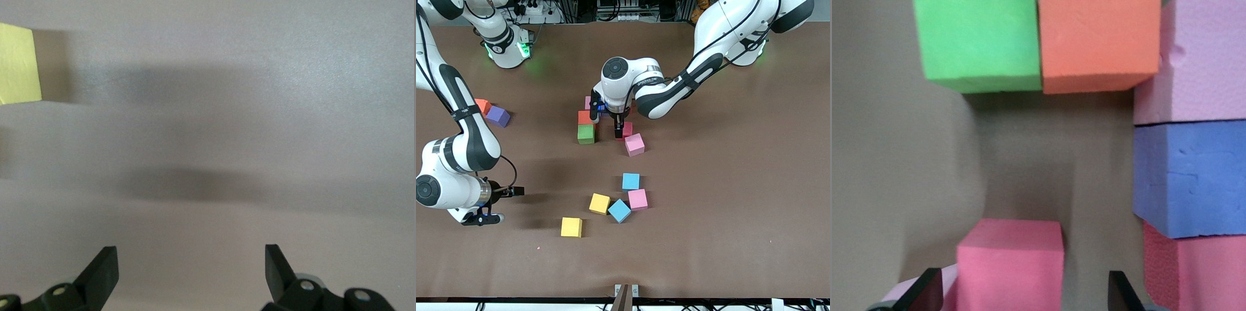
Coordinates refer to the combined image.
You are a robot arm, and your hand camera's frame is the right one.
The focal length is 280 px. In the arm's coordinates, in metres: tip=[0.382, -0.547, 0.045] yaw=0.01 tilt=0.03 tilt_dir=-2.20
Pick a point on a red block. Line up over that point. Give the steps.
Red block: at (1010, 281)
Going straight down, the gripper lands at: (1025, 285)
Offset right in the image ≈ -0.007 m
Offset up in the image ≈ 0.007 m
Image right, in the arm's axes = (cos(yaw), sin(yaw)) = (cos(0.01), sin(0.01)) = (1.000, 0.010)
Image up, in the arm's axes = (-sin(yaw), cos(yaw)) = (-0.010, 1.000)
Move = offset right × image right + offset up × image up = -0.007 × (1.000, 0.010) + 0.007 × (-0.010, 1.000) = (-0.007, 0.007) m
New position = tip + move = (0.382, -0.547) + (-0.007, 0.007) = (0.375, -0.540) m
Length of the move = √((-0.007)² + 0.007²) = 0.010 m
Already lined up (within 0.02 m)? 0.010 < 0.02, so yes
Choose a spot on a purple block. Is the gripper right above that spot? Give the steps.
Purple block: at (1227, 69)
Going straight down, the gripper lands at: (1025, 285)
Offset right in the image ≈ 0.104 m
Offset up in the image ≈ 0.117 m
Image right, in the arm's axes = (cos(yaw), sin(yaw)) = (cos(0.01), sin(0.01)) = (1.000, 0.010)
Image up, in the arm's axes = (-sin(yaw), cos(yaw)) = (-0.010, 1.000)
Move = offset right × image right + offset up × image up = 0.104 × (1.000, 0.010) + 0.117 × (-0.010, 1.000) = (0.103, 0.118) m
New position = tip + move = (0.382, -0.547) + (0.103, 0.118) = (0.485, -0.429) m
Length of the move = √(0.103² + 0.118²) = 0.157 m
Lined up (within 0.02 m)? 0.157 ≥ 0.02, so no
